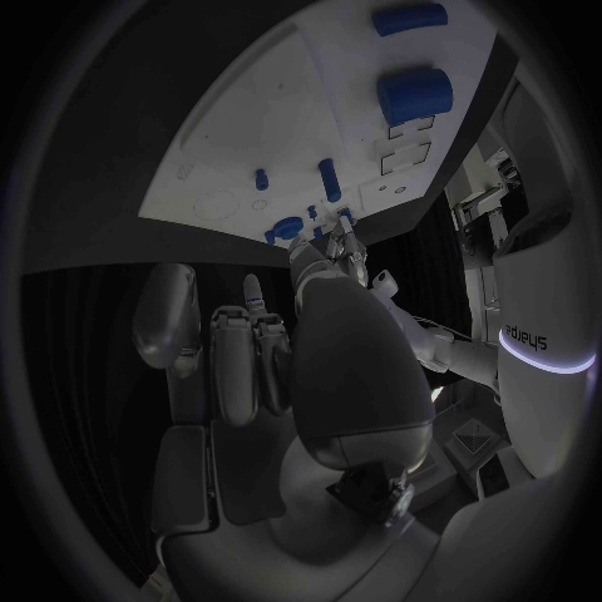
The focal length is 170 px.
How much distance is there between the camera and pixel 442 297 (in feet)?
3.661

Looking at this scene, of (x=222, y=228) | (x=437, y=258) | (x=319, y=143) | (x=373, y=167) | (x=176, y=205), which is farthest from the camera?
(x=437, y=258)

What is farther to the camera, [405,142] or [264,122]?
[405,142]

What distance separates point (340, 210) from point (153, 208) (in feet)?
0.997

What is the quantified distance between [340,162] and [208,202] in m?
0.167

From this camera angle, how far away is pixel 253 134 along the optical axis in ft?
0.356

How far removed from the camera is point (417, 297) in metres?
1.259

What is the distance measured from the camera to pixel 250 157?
0.129 m

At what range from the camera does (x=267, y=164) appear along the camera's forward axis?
0.145 meters

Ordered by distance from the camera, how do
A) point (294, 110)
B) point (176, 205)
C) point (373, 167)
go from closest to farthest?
point (294, 110) → point (176, 205) → point (373, 167)

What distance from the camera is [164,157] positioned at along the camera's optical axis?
0.336 feet

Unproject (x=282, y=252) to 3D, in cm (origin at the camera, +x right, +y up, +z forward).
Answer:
(-4.3, 11.6, 51.3)

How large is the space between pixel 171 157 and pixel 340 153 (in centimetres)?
16.8

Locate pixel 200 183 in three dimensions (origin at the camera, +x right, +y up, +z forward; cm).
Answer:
(-10.7, 10.2, 15.1)

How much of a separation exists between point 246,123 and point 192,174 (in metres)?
0.080

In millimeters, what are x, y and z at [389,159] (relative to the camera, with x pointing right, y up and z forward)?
(111, 134, 158)

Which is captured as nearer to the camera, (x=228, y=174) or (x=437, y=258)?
(x=228, y=174)

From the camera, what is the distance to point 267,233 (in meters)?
0.326

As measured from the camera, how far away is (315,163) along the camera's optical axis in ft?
0.526

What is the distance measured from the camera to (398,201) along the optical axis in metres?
0.314

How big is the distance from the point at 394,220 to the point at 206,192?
515mm

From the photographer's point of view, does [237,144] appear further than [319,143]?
No

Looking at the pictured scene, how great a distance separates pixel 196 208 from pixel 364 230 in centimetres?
47.3
